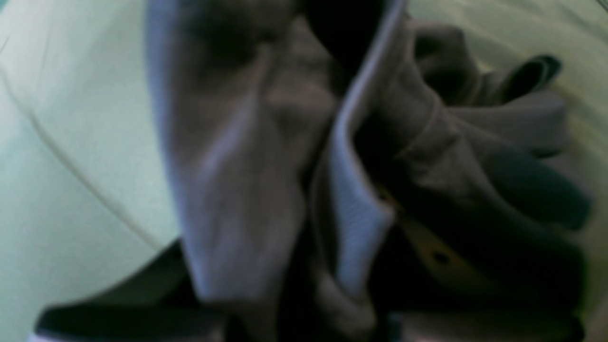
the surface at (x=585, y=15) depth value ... 16.4 cm
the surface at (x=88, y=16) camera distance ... 21.3 cm
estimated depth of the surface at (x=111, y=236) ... 18.7 cm
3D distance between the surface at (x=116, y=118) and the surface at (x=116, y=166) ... 3.7 cm
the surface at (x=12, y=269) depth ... 19.5 cm
